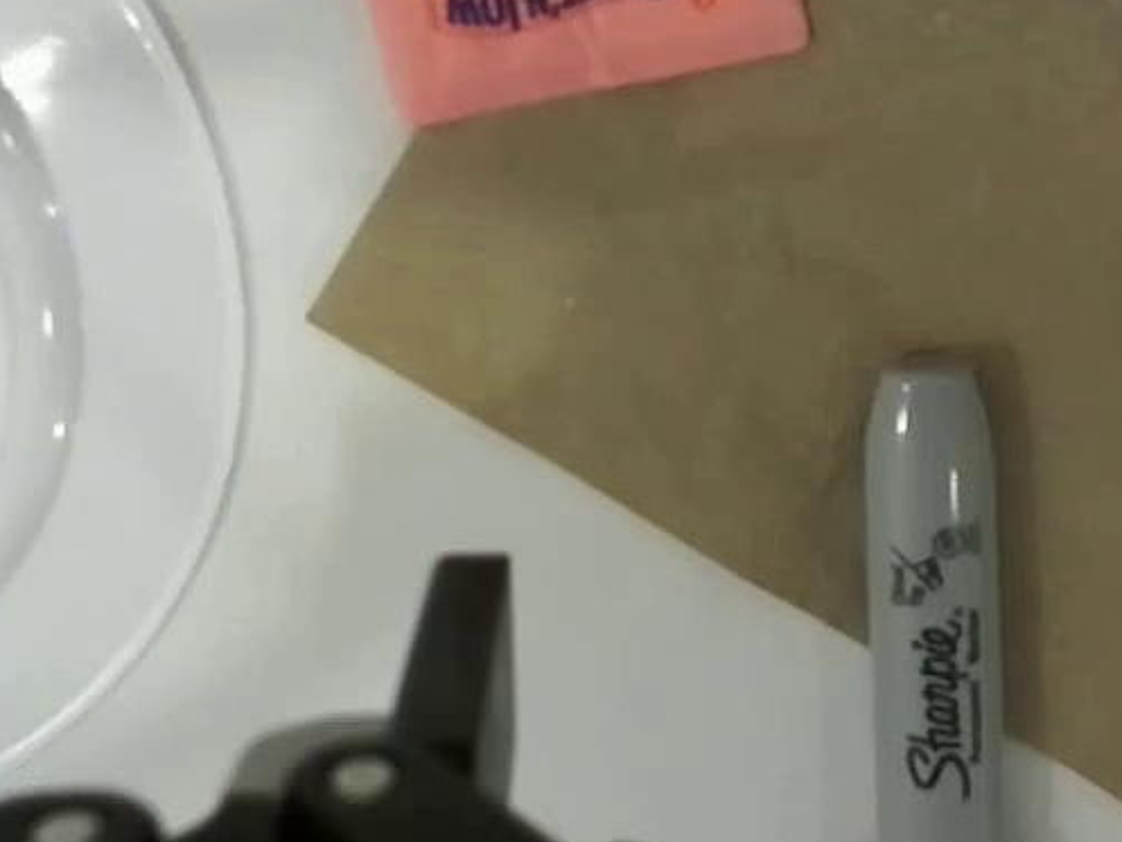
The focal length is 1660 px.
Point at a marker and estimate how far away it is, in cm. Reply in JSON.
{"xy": [926, 443], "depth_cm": 25.1}
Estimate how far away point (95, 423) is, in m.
0.26
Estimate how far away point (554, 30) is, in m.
0.24
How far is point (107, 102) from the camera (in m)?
0.24
